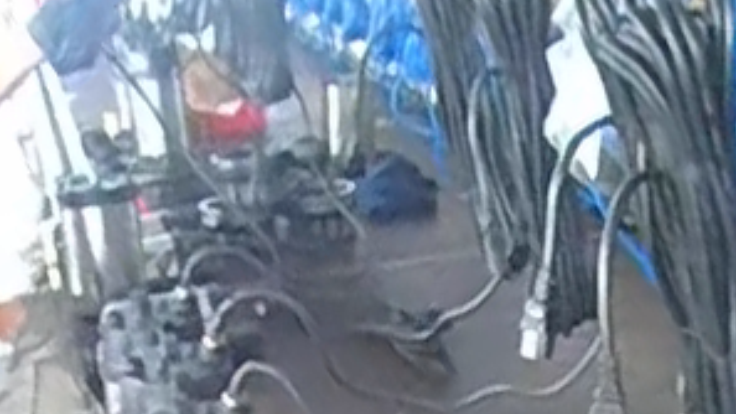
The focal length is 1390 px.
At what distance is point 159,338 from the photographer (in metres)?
1.460

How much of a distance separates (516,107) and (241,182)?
1.329 m

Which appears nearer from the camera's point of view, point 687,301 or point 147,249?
point 687,301

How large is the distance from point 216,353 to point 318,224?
113.5 cm

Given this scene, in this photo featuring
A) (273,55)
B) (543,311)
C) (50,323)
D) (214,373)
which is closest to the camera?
(543,311)

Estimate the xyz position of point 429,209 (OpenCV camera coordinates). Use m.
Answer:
(0.119, 0.005, 2.678)

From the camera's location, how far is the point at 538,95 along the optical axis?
46.51 inches

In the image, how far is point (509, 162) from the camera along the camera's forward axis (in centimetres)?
129.0

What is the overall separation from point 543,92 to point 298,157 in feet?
4.584

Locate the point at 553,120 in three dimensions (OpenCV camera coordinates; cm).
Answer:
(15.6, -7.3, 116.9)

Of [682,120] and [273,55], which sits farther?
[273,55]

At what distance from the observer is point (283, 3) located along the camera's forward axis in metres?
2.854

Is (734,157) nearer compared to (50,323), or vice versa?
(734,157)

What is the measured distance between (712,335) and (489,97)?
14.36 inches

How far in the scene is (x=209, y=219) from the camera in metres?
2.483

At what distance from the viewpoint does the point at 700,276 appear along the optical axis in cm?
92.3

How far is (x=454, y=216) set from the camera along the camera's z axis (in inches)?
105.11

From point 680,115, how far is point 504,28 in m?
0.337

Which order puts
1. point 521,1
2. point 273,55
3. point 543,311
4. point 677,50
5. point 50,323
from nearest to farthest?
point 677,50
point 543,311
point 521,1
point 50,323
point 273,55

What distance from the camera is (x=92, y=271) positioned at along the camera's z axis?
2232 mm

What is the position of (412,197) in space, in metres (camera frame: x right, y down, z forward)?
(0.087, -0.019, 2.700)

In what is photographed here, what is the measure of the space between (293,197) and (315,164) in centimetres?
7.2

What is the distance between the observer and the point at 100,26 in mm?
2126
